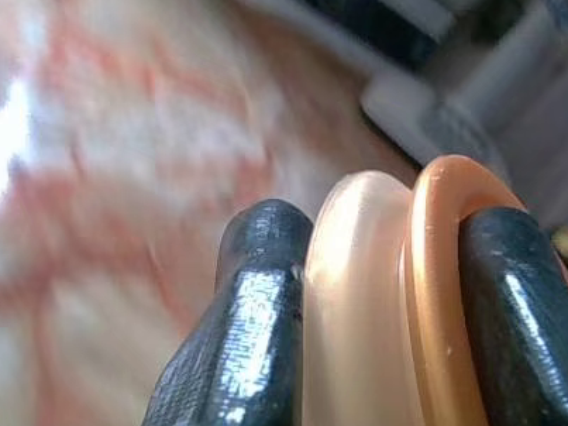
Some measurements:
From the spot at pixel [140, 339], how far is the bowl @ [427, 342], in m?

About 0.177 meters

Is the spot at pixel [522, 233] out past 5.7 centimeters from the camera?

Yes

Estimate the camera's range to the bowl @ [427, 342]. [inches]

About 2.8 inches

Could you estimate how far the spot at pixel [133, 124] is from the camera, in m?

About 0.340 meters

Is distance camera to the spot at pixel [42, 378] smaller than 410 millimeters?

Yes

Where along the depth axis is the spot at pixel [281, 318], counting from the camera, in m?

About 0.072 meters

